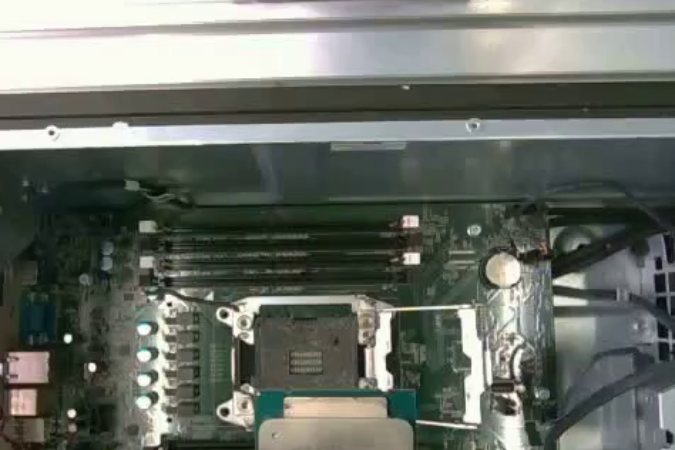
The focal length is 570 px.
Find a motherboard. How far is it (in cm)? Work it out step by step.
Position in the image: (165, 316)
Opposite edges: (9, 369), (553, 369)
Span in the image = 553 - 9 = 544 px
Real span ~ 29.8 cm
Distance = focal length * real span / span in the image = 570 * 29.8 / 544 = 31.2 cm
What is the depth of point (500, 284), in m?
0.320
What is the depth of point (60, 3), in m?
0.368
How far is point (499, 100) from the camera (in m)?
0.182
